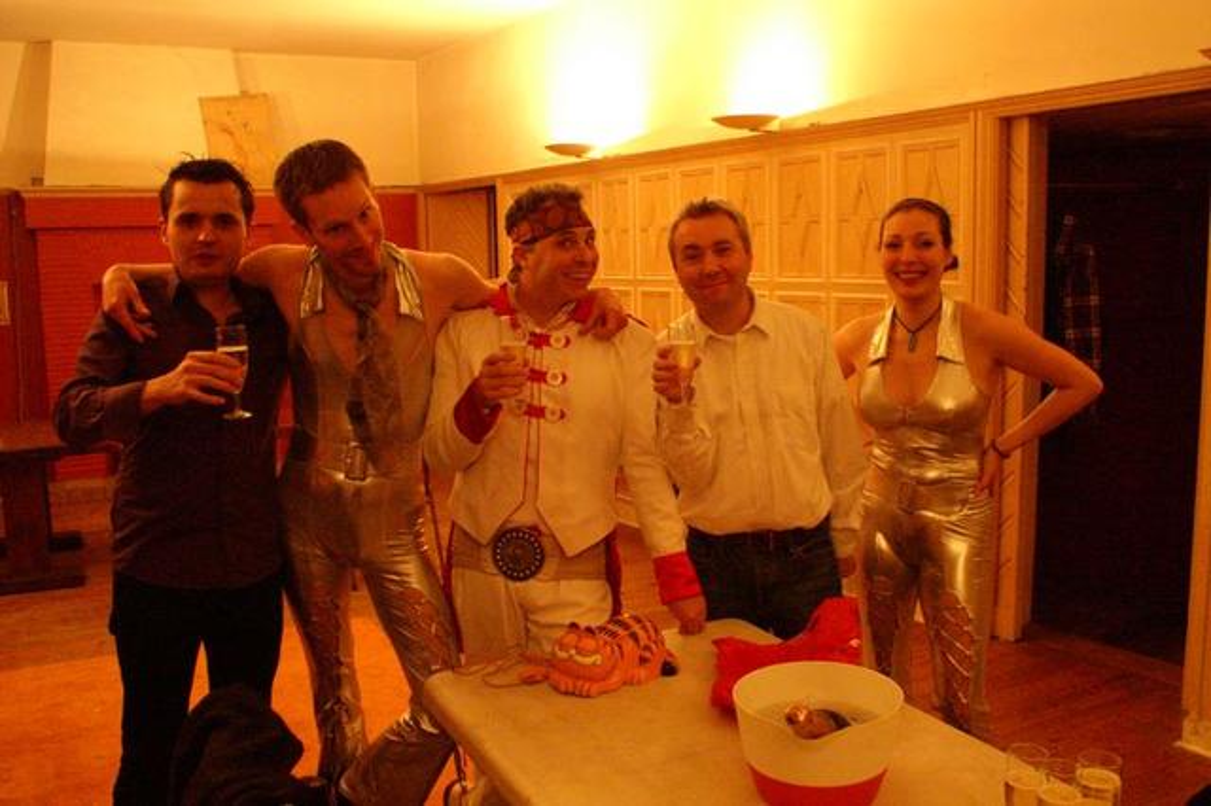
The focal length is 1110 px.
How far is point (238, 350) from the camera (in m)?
2.02
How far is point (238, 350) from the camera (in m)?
2.02
